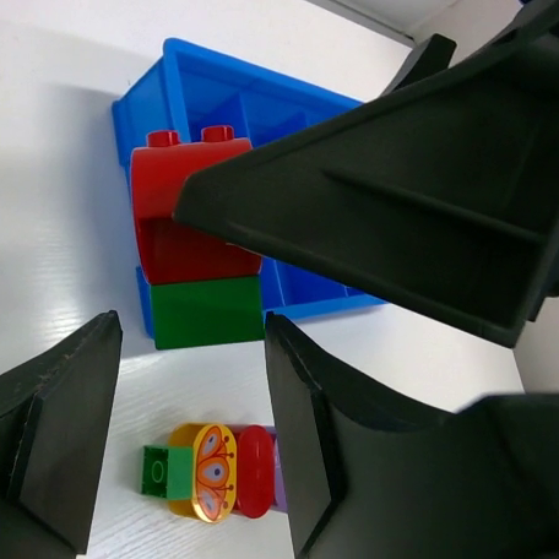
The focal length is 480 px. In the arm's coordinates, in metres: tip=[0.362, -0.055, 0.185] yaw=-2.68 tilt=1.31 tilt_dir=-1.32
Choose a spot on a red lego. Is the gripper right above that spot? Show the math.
Red lego: at (178, 253)
Going straight down, the gripper lands at: (190, 325)
Offset right in the picture ≈ -0.018 m
Offset up in the picture ≈ 0.012 m
Picture right, in the arm's axes = (cos(yaw), sin(yaw)) = (cos(-2.68), sin(-2.68)) = (-0.895, -0.445)
Picture up, in the arm's axes = (-sin(yaw), cos(yaw)) = (0.445, -0.895)
Move = offset right · picture right + offset up · picture up = -0.018 · (-0.895, -0.445) + 0.012 · (0.445, -0.895) = (0.021, -0.003) m
Target = tip + move = (0.362, -0.055) + (0.021, -0.003) = (0.383, -0.058) m
Length of the move = √(0.021² + (-0.003)²) = 0.021 m
Lined up (within 0.02 m)? 0.021 ≥ 0.02, so no
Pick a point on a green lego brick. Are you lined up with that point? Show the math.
Green lego brick: at (220, 310)
Going straight down, the gripper lands at: (190, 325)
Offset right in the picture ≈ -0.002 m
Offset up in the picture ≈ 0.001 m
Picture right, in the arm's axes = (cos(yaw), sin(yaw)) = (cos(-2.68), sin(-2.68)) = (-0.895, -0.445)
Picture up, in the arm's axes = (-sin(yaw), cos(yaw)) = (0.445, -0.895)
Move = offset right · picture right + offset up · picture up = -0.002 · (-0.895, -0.445) + 0.001 · (0.445, -0.895) = (0.002, 0.000) m
Target = tip + move = (0.362, -0.055) + (0.002, 0.000) = (0.364, -0.055) m
Length of the move = √(0.002² + 0.000²) = 0.002 m
Lined up (within 0.02 m)? 0.002 < 0.02, so yes
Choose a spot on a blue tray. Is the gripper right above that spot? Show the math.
Blue tray: at (200, 87)
Going straight down, the gripper lands at: (190, 325)
Offset right in the picture ≈ 0.090 m
Offset up in the picture ≈ 0.224 m
Picture right, in the arm's axes = (cos(yaw), sin(yaw)) = (cos(-2.68), sin(-2.68)) = (-0.895, -0.445)
Picture up, in the arm's axes = (-sin(yaw), cos(yaw)) = (0.445, -0.895)
Move = offset right · picture right + offset up · picture up = 0.090 · (-0.895, -0.445) + 0.224 · (0.445, -0.895) = (0.019, -0.241) m
Target = tip + move = (0.362, -0.055) + (0.019, -0.241) = (0.381, -0.296) m
Length of the move = √(0.019² + (-0.241)²) = 0.242 m
Lined up (within 0.02 m)? 0.242 ≥ 0.02, so no
